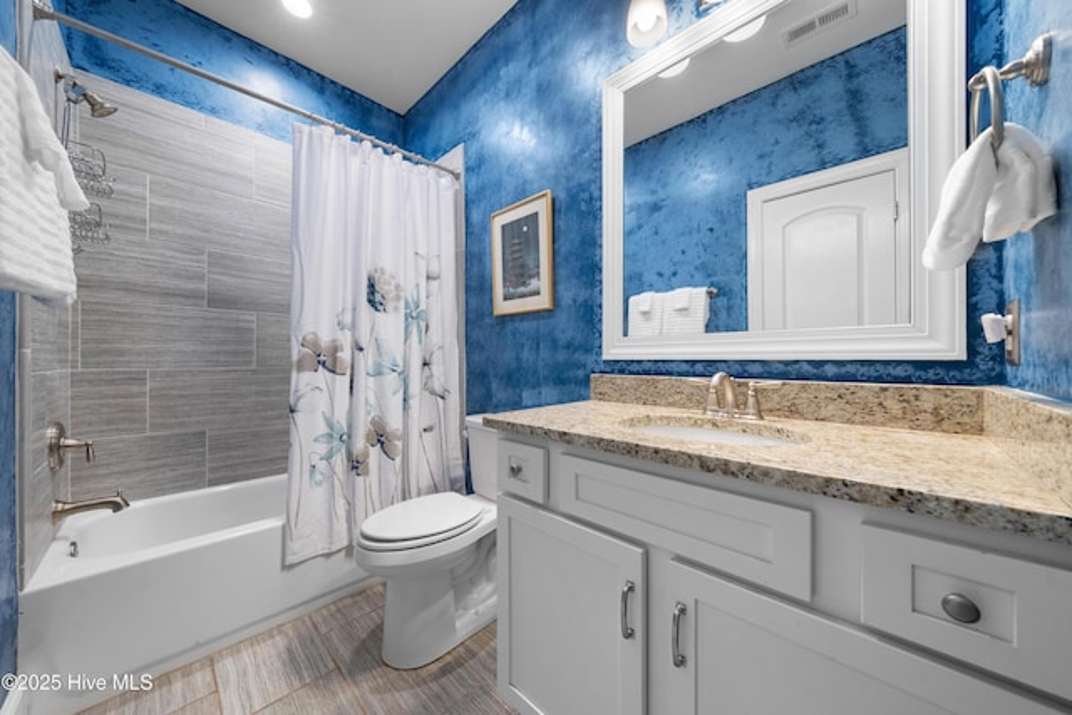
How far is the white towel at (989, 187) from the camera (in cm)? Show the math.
Opposite edges: (1037, 137), (926, 268)
Actual size ≈ 25.4 cm
Size in the image = √((1037 − 926)² + (268 − 137)²) = 172 px
Focal length ≈ 400 px
Depth = focal length × actual size ÷ size in the image = 400 × 25.4 ÷ 172 = 59.1 cm
